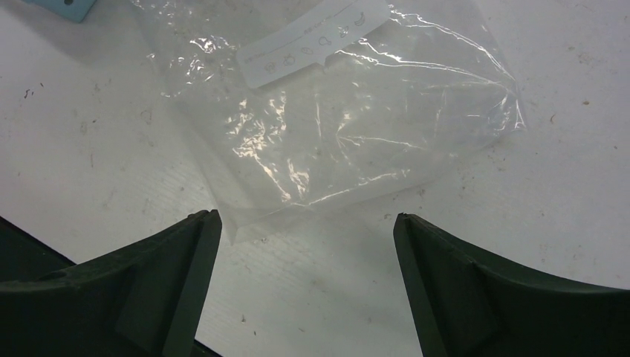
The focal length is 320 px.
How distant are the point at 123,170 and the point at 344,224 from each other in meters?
0.20

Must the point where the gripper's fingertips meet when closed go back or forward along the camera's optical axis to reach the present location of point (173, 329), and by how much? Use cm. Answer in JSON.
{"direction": "back", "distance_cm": 4.9}

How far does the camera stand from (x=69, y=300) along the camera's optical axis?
0.06m

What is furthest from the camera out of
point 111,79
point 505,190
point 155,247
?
point 111,79

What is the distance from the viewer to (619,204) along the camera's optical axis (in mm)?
255

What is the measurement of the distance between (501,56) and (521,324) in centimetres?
26.5

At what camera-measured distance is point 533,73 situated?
0.854 ft

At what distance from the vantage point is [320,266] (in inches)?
10.67

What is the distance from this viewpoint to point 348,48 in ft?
0.89

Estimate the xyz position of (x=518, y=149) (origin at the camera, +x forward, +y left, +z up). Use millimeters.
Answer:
(261, -168, 24)

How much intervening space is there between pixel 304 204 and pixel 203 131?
0.11m

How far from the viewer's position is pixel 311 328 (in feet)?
0.89

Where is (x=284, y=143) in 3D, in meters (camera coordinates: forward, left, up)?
(0.273, 0.024, 0.029)

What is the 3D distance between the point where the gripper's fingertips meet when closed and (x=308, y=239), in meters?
0.13

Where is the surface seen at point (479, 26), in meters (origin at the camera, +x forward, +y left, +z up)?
(0.263, -0.138, 0.125)

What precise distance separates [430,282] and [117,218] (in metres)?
0.28

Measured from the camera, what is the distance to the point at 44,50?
287 millimetres

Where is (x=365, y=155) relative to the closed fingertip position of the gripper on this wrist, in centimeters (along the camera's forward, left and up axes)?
(12.0, -4.7, 3.7)

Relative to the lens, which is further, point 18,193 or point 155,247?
point 18,193

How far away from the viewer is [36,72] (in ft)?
0.94

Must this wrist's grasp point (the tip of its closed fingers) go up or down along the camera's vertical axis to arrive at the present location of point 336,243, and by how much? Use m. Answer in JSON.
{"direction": "down", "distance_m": 0.037}

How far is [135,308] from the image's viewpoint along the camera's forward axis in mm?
79

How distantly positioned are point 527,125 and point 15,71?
0.45m

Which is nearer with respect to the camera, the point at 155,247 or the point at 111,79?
the point at 155,247

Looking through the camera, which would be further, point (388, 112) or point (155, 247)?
point (388, 112)

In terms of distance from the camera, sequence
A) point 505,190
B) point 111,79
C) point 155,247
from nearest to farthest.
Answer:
point 155,247 → point 505,190 → point 111,79
